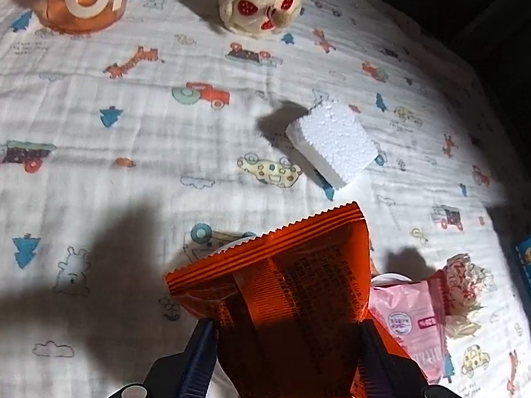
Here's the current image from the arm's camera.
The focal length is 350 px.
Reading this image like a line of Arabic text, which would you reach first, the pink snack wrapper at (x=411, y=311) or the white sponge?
the pink snack wrapper
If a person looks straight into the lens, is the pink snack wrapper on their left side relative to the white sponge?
yes
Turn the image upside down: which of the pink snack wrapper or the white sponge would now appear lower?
the white sponge
